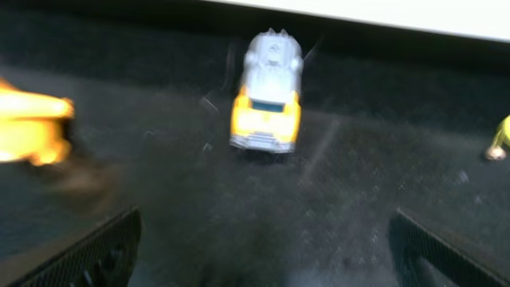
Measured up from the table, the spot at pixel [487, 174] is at zero centimetres.
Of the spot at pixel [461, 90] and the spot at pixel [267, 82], the spot at pixel [267, 82] is higher.
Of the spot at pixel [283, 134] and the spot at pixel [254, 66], the spot at pixel [254, 66] is higher.
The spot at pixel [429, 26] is nine centimetres above the table.
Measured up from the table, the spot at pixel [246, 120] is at four centimetres.
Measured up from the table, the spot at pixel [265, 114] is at five centimetres.
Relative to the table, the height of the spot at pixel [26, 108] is six centimetres.
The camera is twenty-three centimetres above the table.
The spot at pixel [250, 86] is six centimetres above the table.
